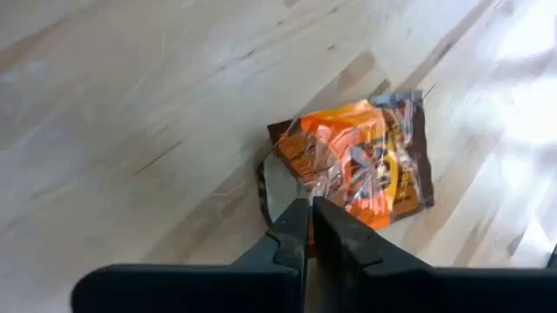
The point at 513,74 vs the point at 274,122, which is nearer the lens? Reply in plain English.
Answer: Of the point at 513,74 and the point at 274,122, the lower depth value goes to the point at 274,122.
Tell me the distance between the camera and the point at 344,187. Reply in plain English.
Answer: The point at 344,187 is at a depth of 141mm.
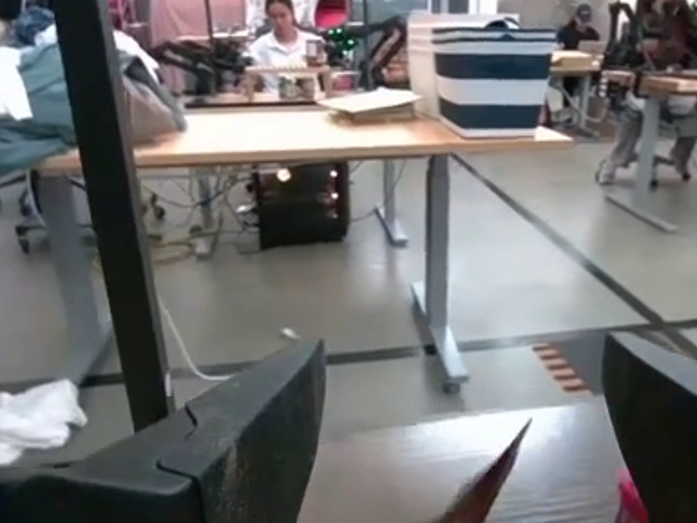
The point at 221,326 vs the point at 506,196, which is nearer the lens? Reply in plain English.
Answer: Of the point at 221,326 and the point at 506,196, the lower depth value goes to the point at 221,326.
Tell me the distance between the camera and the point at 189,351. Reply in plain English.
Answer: The point at 189,351 is at a depth of 2180mm.
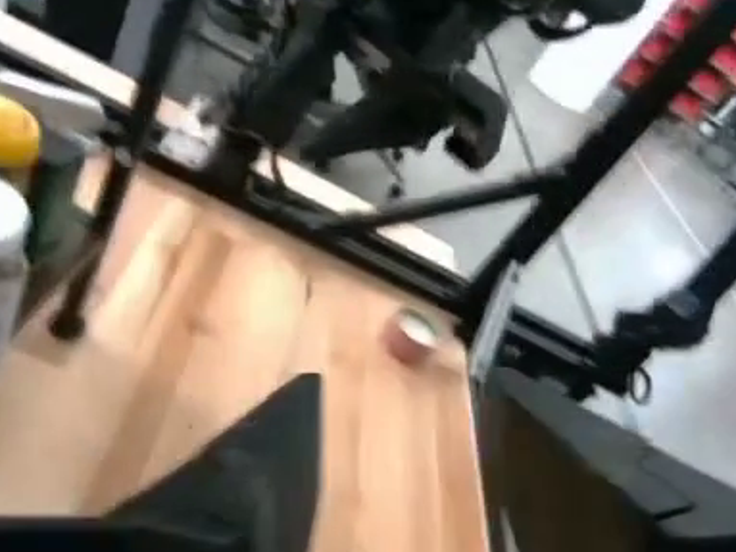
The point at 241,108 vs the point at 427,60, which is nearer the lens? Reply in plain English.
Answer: Of the point at 241,108 and the point at 427,60, the lower depth value goes to the point at 427,60.
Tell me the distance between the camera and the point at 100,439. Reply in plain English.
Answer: The point at 100,439 is at a depth of 454mm.
